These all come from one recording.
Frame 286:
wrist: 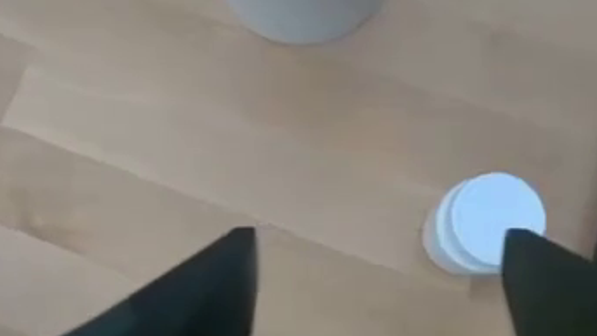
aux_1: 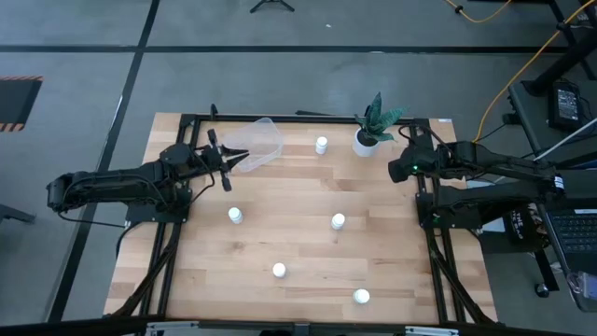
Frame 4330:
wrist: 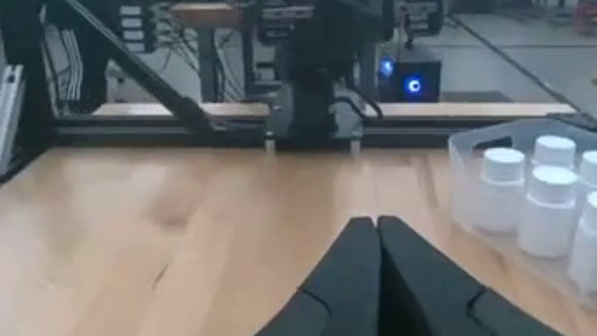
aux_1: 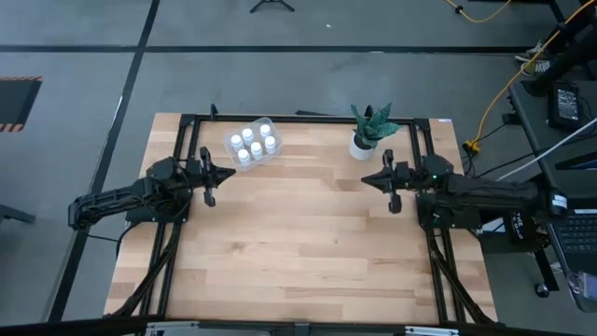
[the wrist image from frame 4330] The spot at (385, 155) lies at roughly 28.0 inches from the camera.
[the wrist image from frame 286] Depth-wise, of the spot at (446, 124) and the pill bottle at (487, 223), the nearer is the pill bottle at (487, 223).
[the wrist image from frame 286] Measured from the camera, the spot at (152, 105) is 12.1 inches away.
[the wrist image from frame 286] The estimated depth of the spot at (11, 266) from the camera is 11.6 inches.
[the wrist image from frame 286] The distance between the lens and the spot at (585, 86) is 11.4 inches.
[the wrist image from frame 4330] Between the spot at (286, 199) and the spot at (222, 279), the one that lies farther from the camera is the spot at (286, 199).
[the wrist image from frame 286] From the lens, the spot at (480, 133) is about 11.3 inches away.
